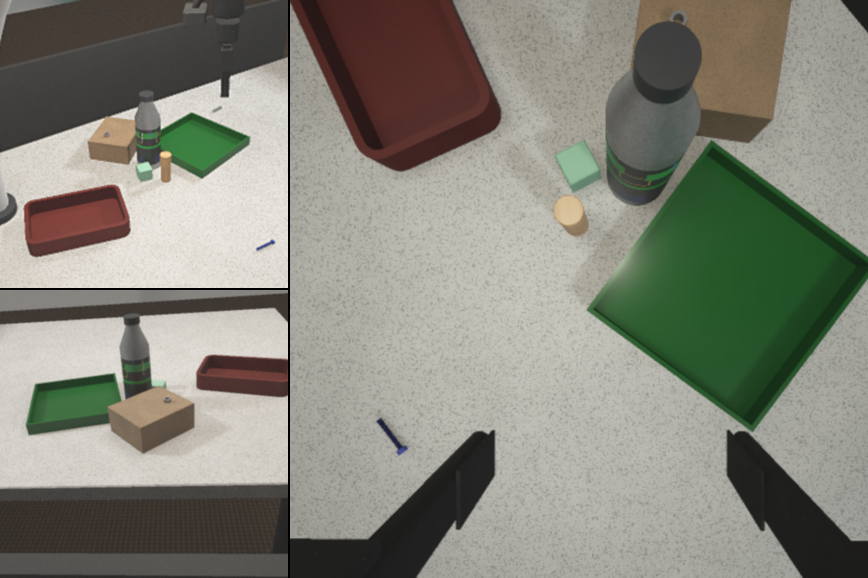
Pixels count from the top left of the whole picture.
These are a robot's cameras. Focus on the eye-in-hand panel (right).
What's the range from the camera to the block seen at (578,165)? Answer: 31 centimeters
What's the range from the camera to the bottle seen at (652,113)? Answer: 18 centimeters
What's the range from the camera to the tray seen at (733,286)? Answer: 33 centimeters
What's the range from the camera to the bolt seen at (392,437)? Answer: 36 centimeters
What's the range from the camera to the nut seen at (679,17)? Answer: 28 centimeters
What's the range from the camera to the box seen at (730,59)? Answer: 28 centimeters
